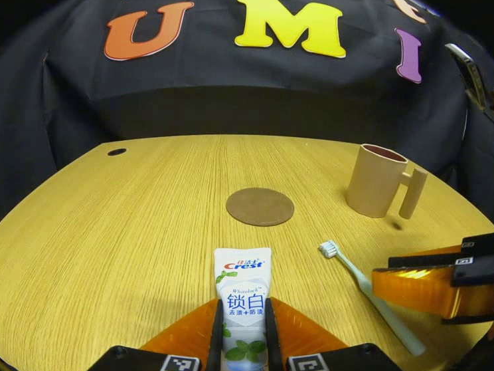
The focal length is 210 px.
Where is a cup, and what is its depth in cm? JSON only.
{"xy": [379, 175], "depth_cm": 22.7}
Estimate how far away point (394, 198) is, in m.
0.318
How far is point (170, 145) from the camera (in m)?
0.480
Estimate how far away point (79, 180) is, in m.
0.320
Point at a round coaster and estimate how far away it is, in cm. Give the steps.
Position in the image: (258, 206)
Edge pixels: (226, 206), (293, 206)
Size in the image = 293 − 226 = 67 px
Physical size ≈ 8.9 cm
Depth = focal length × physical size / size in the image = 210 × 8.9 / 67 = 27.9 cm
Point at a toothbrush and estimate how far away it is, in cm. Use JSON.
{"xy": [329, 248], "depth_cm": 20.9}
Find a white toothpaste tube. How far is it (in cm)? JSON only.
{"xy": [244, 264], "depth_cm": 15.1}
